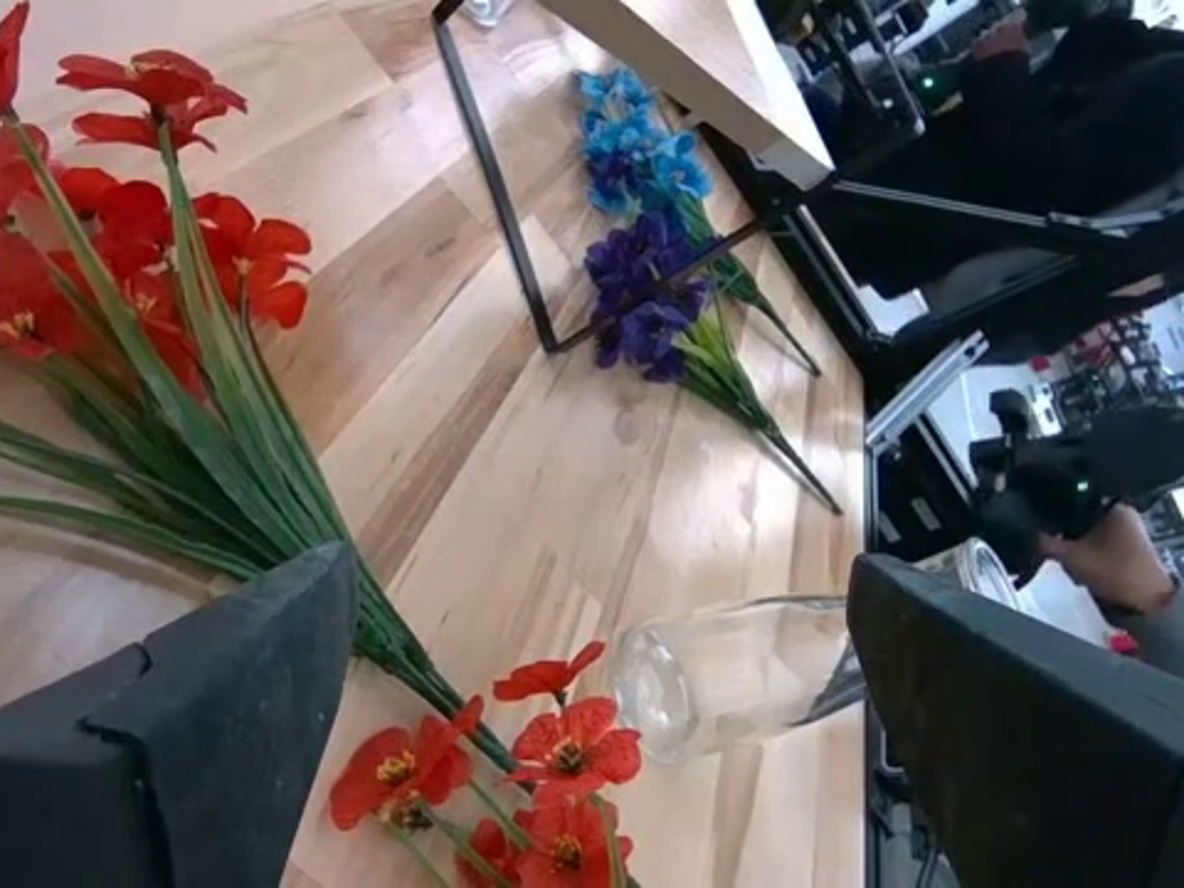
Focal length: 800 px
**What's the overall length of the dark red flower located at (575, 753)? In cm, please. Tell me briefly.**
3.1 centimetres.

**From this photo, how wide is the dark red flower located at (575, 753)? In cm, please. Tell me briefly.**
Just about 1.9 centimetres.

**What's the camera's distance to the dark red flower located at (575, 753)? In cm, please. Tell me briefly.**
20.0 centimetres.

